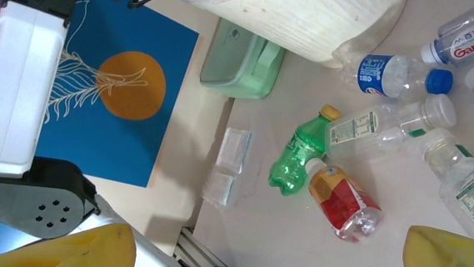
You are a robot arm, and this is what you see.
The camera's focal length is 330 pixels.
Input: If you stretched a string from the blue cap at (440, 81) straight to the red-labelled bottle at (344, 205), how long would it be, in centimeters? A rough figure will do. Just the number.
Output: 19
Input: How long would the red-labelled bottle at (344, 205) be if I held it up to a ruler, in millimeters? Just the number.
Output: 126
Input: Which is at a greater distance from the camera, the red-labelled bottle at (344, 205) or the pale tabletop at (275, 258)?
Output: pale tabletop
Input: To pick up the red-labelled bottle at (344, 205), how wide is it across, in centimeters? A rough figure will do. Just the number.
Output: 6
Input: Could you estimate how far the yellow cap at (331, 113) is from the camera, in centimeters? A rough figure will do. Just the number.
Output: 50
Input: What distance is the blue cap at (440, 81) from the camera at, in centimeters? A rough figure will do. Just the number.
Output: 38
